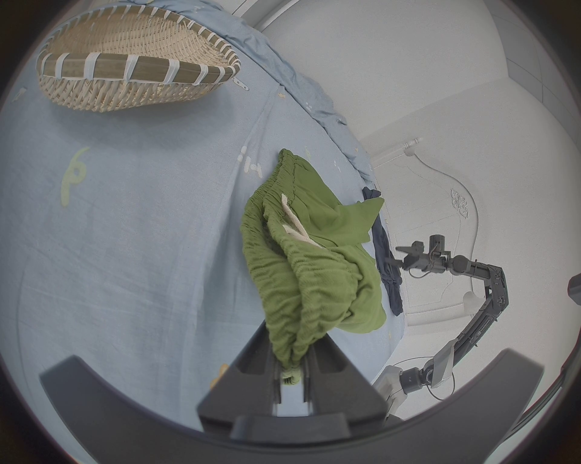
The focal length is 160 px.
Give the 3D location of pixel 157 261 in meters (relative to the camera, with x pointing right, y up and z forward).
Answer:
(-0.099, -0.021, 0.095)

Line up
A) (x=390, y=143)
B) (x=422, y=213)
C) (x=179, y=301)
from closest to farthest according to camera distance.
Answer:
(x=179, y=301)
(x=422, y=213)
(x=390, y=143)

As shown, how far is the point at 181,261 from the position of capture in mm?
108

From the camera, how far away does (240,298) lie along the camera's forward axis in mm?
136

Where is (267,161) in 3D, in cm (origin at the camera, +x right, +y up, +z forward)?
(-3.5, 10.9, 22.8)

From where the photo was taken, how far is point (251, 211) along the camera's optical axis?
0.489 feet

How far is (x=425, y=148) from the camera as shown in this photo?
96.0 centimetres

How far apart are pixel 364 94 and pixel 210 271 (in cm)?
192.2

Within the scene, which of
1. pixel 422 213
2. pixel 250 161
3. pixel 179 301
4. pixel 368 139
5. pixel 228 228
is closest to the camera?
pixel 179 301

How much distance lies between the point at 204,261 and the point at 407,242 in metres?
1.162

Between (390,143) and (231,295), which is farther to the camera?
(390,143)

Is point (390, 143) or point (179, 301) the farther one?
point (390, 143)

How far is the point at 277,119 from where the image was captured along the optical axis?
0.308 metres

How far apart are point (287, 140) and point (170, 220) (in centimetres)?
28.4

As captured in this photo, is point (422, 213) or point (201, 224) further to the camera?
point (422, 213)

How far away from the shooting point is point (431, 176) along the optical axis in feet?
2.889

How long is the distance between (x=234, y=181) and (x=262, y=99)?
274 mm

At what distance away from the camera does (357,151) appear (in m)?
0.761

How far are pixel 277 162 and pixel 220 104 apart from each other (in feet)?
0.441

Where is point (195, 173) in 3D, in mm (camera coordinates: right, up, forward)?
(-94, 59, 137)

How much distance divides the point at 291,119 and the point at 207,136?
0.306m

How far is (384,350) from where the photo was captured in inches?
15.23

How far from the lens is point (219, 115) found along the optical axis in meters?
0.181
